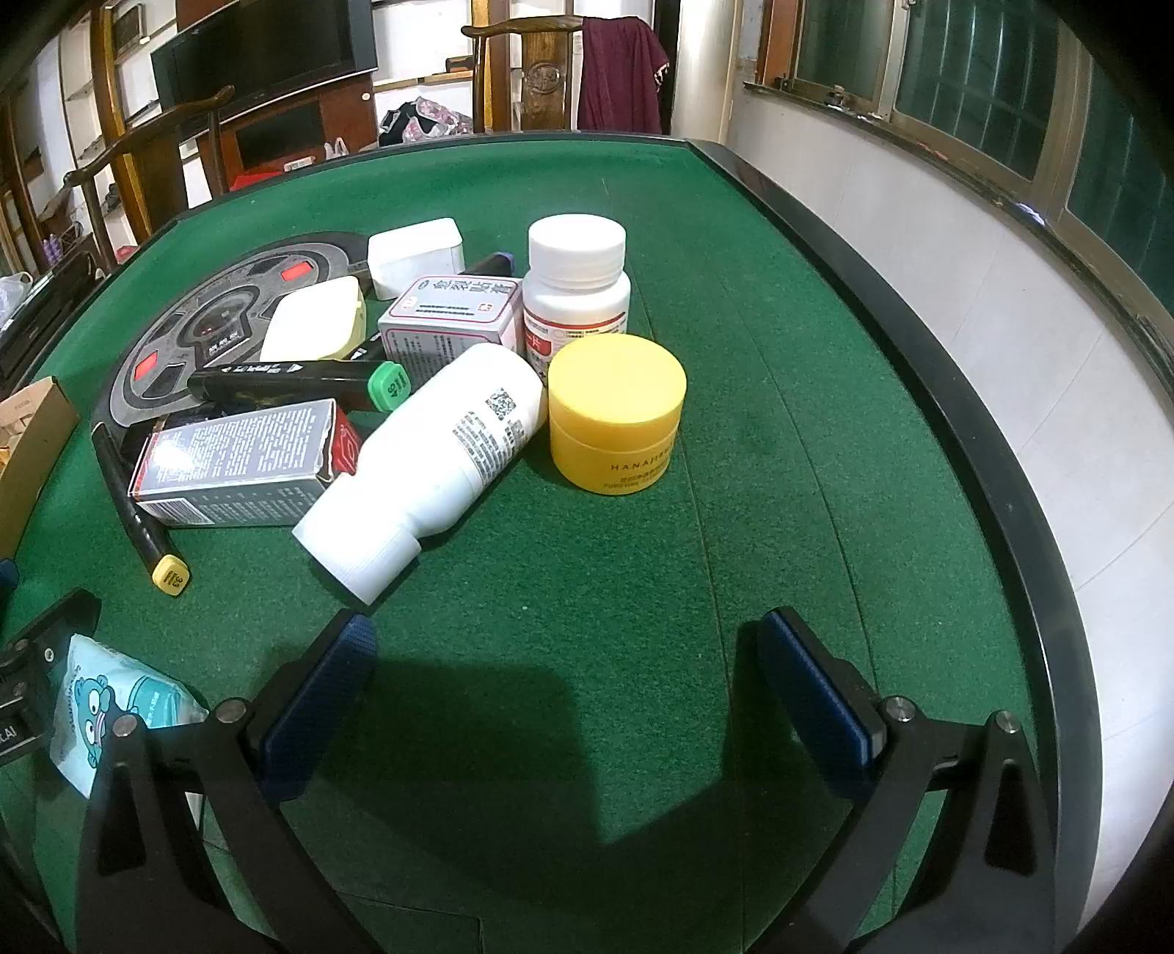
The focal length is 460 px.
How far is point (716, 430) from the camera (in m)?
0.158
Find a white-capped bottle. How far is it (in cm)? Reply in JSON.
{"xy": [454, 435], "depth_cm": 11.4}
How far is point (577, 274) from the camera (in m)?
0.124
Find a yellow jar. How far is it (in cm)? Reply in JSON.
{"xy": [617, 389], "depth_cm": 12.1}
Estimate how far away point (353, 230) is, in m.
0.284
